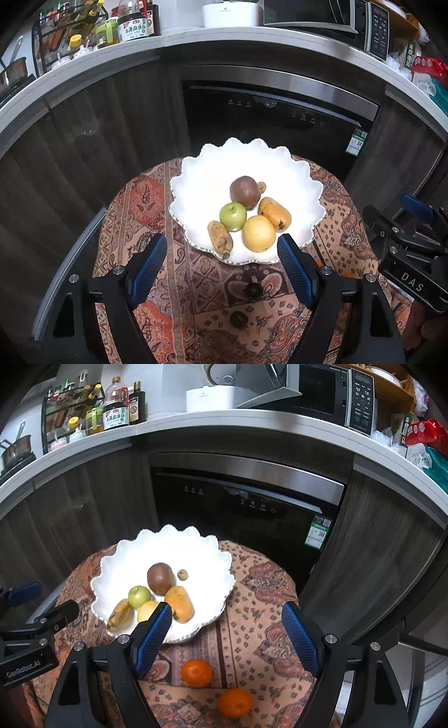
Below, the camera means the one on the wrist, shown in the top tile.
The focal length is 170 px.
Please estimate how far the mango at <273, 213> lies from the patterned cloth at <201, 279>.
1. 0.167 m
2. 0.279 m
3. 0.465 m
1
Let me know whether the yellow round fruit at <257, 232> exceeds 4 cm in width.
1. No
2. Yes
2
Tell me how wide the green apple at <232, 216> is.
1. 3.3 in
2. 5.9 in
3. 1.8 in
3
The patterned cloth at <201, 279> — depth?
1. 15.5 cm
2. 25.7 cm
2
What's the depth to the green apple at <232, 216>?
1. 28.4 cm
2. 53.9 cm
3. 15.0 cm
1
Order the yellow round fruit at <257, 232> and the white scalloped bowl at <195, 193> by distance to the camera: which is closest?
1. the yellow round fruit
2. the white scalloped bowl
1
